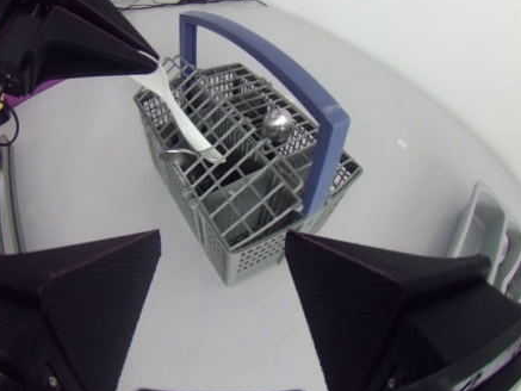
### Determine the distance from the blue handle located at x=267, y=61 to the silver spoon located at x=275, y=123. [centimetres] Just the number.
7.8

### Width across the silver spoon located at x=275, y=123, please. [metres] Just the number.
0.029

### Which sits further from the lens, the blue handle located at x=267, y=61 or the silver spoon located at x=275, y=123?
silver spoon

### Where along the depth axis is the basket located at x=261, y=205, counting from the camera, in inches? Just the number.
8.1

